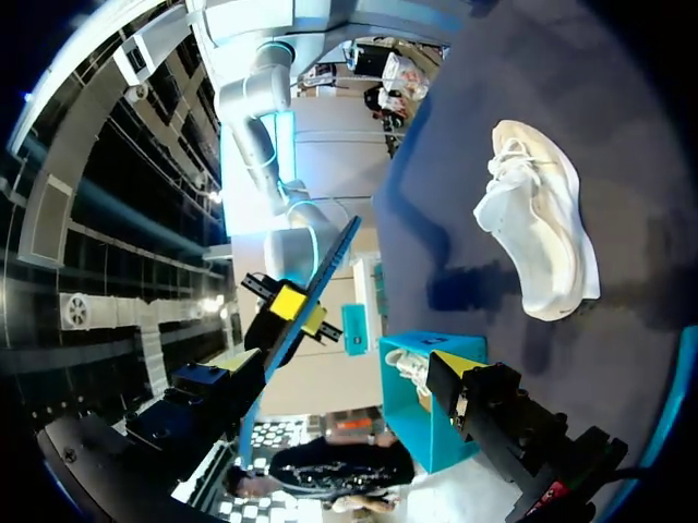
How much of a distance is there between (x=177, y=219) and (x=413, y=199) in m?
5.816

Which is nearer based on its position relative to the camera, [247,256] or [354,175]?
[247,256]

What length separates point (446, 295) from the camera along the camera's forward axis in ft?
1.808

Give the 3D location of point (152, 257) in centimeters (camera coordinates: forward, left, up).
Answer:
(372.6, 427.6, 20.6)

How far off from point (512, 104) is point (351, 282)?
2170 mm

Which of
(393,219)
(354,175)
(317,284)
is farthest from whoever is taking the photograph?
(354,175)

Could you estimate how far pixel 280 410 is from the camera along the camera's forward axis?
2259mm

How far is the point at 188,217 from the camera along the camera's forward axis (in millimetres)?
4855

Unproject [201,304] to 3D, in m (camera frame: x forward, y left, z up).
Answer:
(5.556, 4.133, -1.065)

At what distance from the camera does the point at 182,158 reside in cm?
419.4

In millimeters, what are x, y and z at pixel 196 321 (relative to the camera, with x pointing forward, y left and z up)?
(5272, 4140, -1518)

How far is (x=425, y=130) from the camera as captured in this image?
0.542 m

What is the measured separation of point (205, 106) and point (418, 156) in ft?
22.821

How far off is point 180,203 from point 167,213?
1.874 ft

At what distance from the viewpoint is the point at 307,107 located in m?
2.415

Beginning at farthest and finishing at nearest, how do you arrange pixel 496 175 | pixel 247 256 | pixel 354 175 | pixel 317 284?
pixel 354 175 > pixel 247 256 > pixel 496 175 > pixel 317 284

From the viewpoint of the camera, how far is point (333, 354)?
234.8 centimetres

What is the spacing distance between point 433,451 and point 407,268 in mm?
601

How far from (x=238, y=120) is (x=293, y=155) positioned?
4.706 ft

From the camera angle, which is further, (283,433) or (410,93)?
(283,433)

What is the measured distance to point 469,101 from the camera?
1.109 feet

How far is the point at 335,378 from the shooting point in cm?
235.5

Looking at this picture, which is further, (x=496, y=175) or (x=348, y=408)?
(x=348, y=408)
